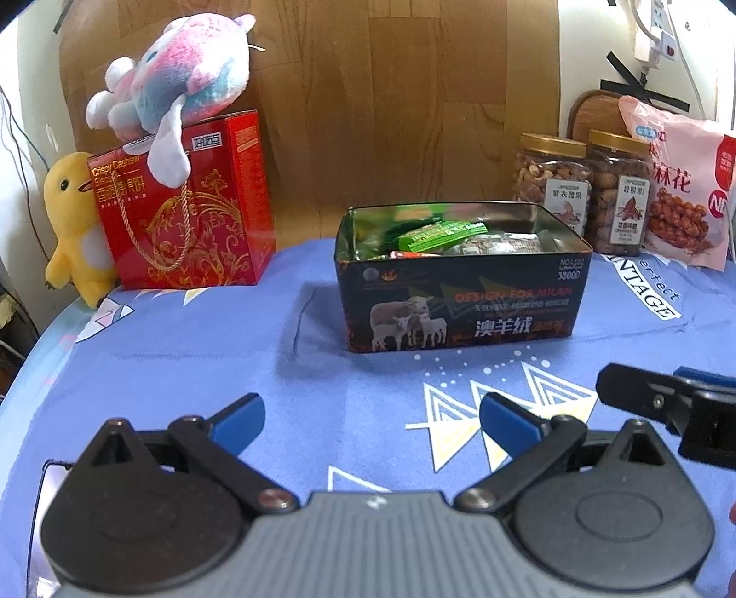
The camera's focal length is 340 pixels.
the dark open tin at pixel <465, 304> depth value	10.0 in
the green packet at pixel <442, 235> distance to camera	11.5 in
the plush toy at pixel <180, 83> ↔ the red gift box at pixel <184, 207> distance	5.3 in
sensor-to-plush toy at pixel <180, 83> distance	9.0 in
the red gift box at pixel <184, 207> distance from viewpoint	12.3 in
